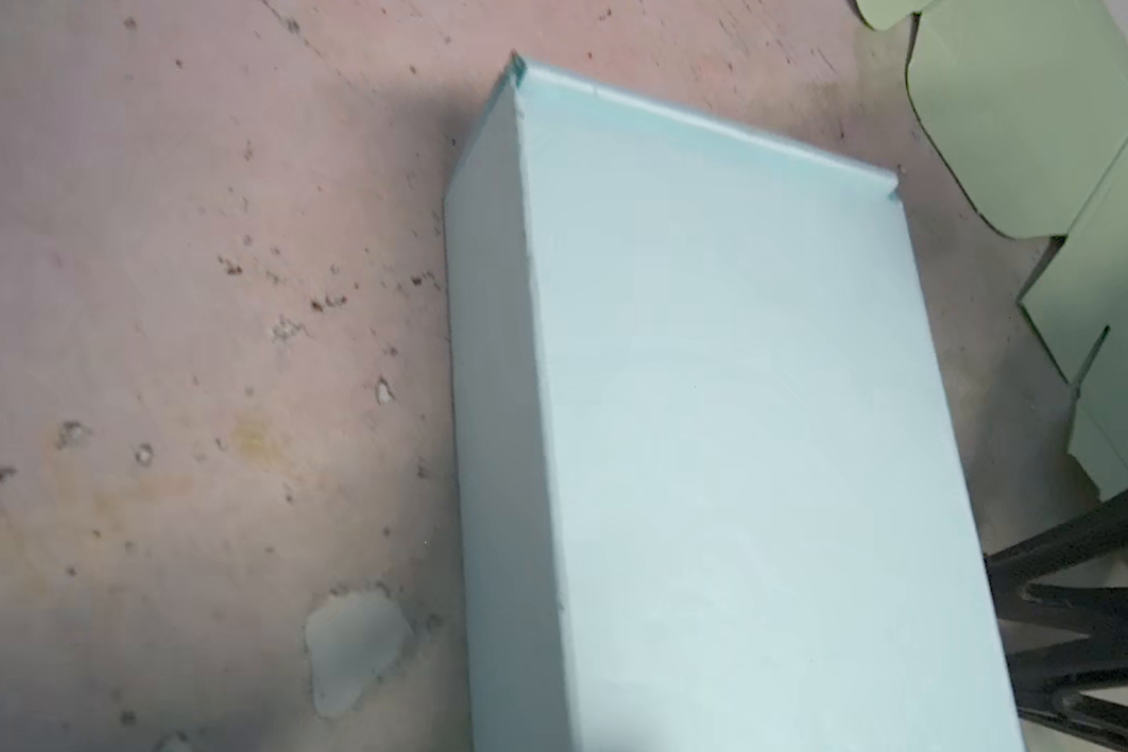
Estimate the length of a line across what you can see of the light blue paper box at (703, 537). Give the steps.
True size ≈ 11.0 cm
Edge pixels: (464, 551), (972, 522)
Size in pixels = √((972 - 464)² + (551 - 522)²) = 509 px
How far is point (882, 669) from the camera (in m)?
0.136
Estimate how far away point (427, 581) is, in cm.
14.1
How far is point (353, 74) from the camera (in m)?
0.161
